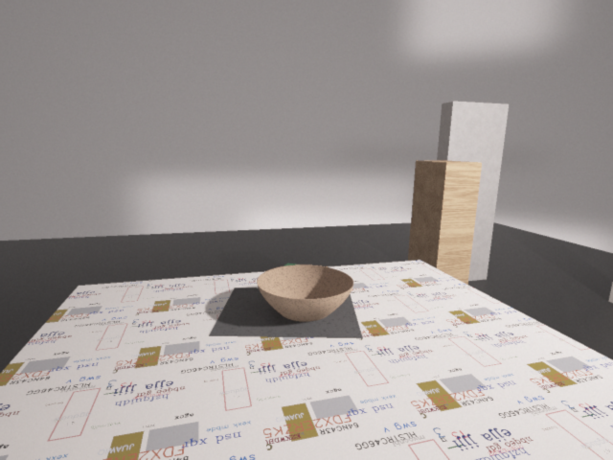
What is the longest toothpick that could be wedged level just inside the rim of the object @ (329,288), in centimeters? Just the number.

22.6

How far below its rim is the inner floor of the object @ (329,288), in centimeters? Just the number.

7.4

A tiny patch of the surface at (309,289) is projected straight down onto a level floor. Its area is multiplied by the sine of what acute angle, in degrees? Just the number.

42

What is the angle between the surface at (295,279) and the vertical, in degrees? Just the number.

35

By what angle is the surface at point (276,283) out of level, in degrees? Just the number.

55

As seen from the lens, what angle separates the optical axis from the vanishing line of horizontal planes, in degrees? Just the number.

13

